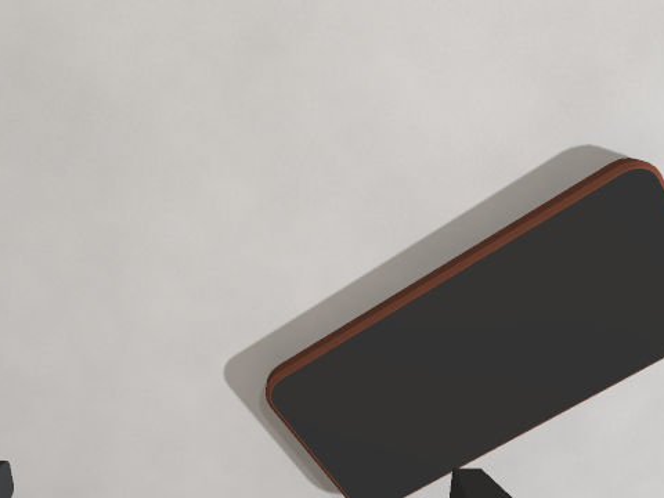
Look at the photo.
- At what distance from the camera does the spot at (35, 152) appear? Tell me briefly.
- 165 mm, roughly.
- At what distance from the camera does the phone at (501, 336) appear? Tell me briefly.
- 183 mm, roughly.
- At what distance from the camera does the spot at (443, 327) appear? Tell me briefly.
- 181 mm, roughly.
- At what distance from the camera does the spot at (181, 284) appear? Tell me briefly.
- 181 mm, roughly.
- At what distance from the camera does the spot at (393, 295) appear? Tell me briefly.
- 184 mm, roughly.
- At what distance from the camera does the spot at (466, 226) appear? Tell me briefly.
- 179 mm, roughly.
